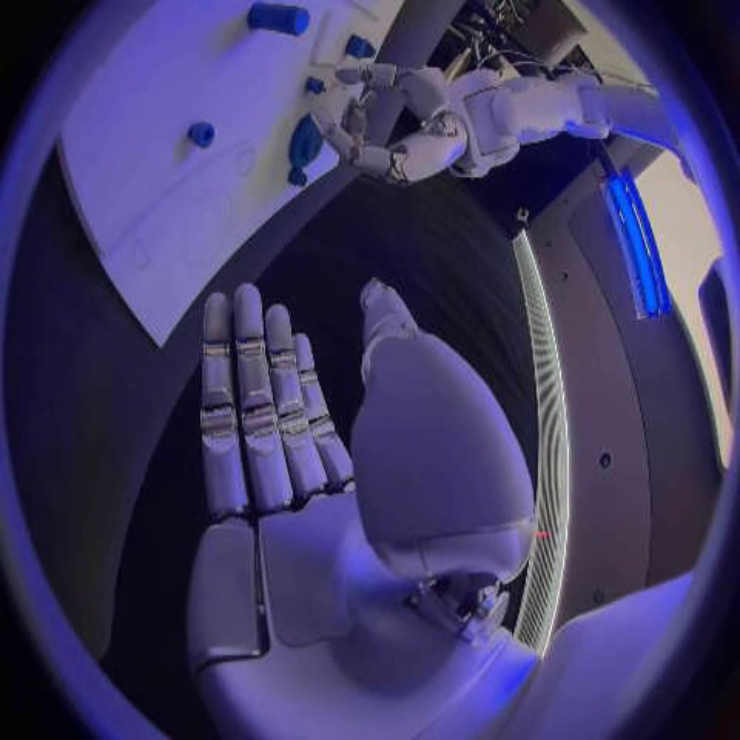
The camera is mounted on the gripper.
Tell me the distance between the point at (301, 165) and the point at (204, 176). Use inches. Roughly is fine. ~6in
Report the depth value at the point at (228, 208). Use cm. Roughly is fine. ~16cm
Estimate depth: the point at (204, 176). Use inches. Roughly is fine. ~4in
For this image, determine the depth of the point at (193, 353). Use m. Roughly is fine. ~0.23m
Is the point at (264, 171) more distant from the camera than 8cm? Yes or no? yes
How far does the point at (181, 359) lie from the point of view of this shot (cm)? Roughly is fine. ~20cm
